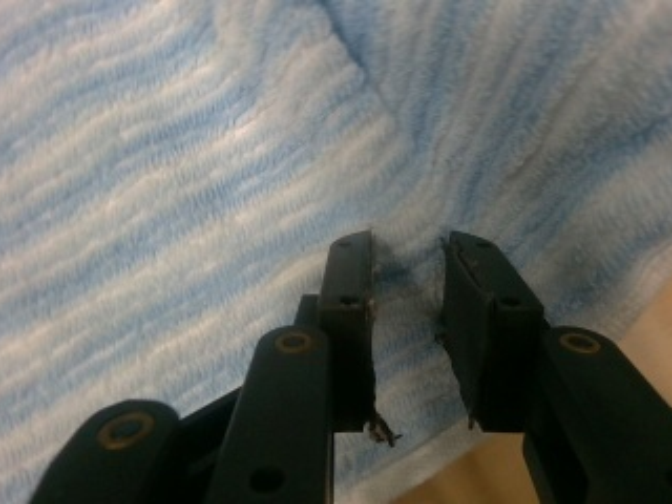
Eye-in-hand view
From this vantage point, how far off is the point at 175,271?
4.1 inches.
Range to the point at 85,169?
4.3 inches.
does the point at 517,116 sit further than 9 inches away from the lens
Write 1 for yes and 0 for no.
0
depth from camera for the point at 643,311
3.7 inches.
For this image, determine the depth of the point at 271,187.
4.1 inches.
